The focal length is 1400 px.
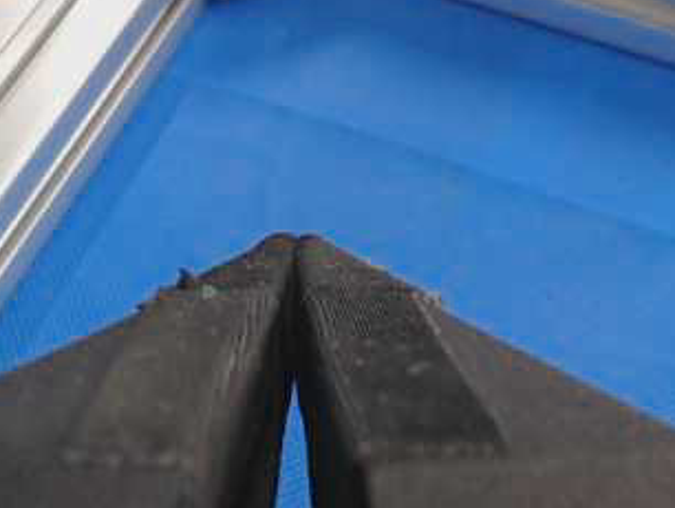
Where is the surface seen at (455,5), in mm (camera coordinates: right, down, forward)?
(29, -60, 341)

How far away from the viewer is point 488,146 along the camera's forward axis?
310 millimetres

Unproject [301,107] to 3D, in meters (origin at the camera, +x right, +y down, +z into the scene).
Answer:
(-0.008, -0.033, 0.313)

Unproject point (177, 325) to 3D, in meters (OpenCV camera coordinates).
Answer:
(-0.012, 0.006, 0.109)

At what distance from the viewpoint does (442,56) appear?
32.8 centimetres

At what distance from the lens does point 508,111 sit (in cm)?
31.8

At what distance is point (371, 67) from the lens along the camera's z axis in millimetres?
324

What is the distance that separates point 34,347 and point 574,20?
0.495 feet

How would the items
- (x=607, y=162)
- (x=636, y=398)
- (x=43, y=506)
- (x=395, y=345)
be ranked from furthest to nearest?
(x=607, y=162)
(x=636, y=398)
(x=395, y=345)
(x=43, y=506)

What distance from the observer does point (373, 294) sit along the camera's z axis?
0.396 ft

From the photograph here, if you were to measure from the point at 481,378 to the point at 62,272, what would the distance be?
192 millimetres

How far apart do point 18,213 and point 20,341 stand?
0.025 meters

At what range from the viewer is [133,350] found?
0.102 meters

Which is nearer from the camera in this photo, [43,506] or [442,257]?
[43,506]

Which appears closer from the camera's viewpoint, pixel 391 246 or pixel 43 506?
pixel 43 506

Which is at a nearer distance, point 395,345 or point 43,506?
point 43,506

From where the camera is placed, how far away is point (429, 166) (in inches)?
11.98

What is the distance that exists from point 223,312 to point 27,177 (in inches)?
6.30

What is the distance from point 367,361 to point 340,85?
22.3cm

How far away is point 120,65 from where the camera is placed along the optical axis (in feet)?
0.979

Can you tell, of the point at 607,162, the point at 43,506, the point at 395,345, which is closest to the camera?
the point at 43,506

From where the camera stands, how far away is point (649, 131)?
12.50 inches

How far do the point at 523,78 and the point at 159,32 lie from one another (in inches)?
3.32
